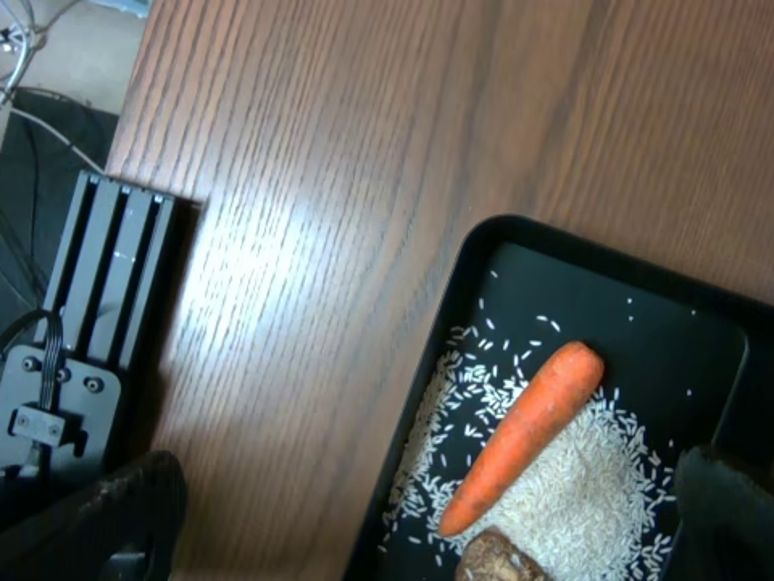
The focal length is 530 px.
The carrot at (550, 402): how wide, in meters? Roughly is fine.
0.03 meters

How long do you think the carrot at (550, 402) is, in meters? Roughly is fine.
0.14 meters

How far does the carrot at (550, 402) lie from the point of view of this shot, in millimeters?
281 millimeters

